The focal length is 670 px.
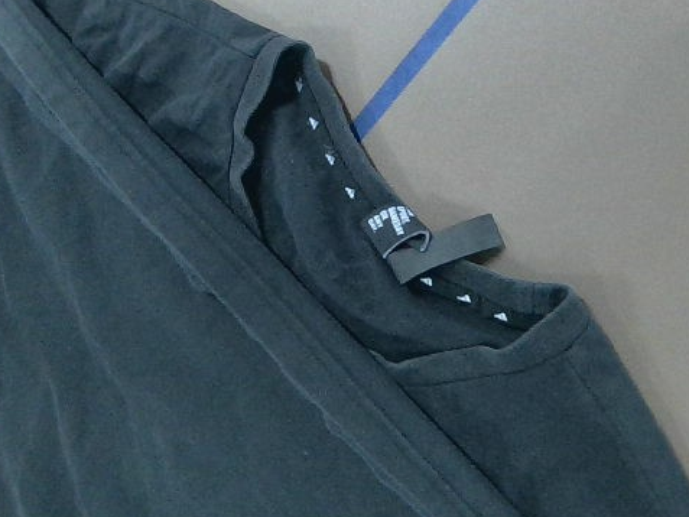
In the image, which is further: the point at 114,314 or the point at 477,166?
the point at 114,314

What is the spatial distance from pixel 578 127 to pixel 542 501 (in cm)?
16.7

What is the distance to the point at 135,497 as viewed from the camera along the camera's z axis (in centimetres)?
42.1

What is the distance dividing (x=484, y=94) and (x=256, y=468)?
9.15 inches

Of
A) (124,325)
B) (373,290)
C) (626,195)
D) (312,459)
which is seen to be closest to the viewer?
(626,195)

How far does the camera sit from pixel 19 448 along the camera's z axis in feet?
1.51

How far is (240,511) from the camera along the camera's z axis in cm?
38.2

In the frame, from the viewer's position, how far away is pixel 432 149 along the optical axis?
314mm

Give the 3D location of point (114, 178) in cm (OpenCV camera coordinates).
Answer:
(-12.6, -4.4, 37.1)

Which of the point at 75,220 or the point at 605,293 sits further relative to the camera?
the point at 75,220

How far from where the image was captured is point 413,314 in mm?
318

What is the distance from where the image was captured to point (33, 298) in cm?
43.4

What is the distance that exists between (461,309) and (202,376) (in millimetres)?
161

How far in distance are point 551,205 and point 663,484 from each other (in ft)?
0.41

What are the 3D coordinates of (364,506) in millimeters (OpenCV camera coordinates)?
(10, 125, 345)

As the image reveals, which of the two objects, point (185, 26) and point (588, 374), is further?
point (185, 26)

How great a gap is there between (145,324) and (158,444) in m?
0.07

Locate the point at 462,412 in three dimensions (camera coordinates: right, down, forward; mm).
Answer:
(55, 71, 311)

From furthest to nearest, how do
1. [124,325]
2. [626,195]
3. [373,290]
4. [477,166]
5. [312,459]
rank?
[124,325], [312,459], [373,290], [477,166], [626,195]

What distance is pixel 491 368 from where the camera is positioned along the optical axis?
11.90 inches

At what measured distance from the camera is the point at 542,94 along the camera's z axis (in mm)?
290

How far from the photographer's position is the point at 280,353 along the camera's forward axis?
0.34 metres

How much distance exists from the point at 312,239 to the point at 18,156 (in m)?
0.21
